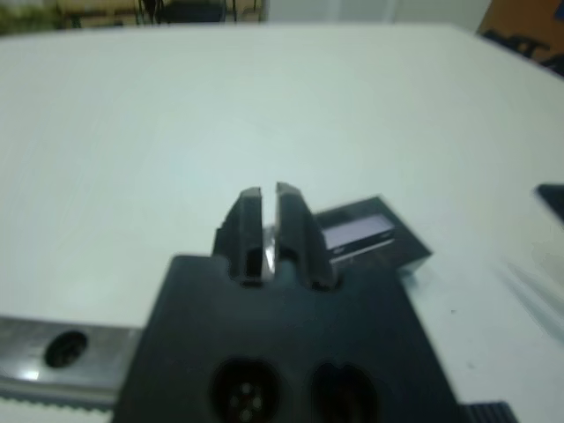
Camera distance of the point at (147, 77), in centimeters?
Approx. 35 cm.
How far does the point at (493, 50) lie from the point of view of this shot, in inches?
Approx. 22 in.
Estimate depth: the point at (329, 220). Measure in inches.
Approx. 7 in.
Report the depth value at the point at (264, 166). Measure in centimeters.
Approx. 25 cm.
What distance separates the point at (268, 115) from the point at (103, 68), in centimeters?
Approx. 25 cm.
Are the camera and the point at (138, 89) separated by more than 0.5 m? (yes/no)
No.
